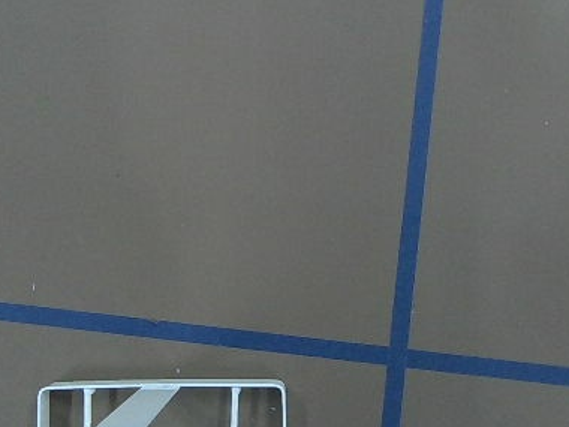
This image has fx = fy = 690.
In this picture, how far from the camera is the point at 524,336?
37.6 centimeters
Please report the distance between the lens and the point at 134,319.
38.3 centimeters
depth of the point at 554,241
37.9 centimeters
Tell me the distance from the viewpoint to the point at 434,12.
38.9 centimeters
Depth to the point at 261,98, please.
38.9 centimeters
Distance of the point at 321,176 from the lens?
38.5 centimeters
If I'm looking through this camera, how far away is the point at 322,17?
39.1 centimeters
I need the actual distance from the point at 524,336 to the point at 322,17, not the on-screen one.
20.7 centimeters
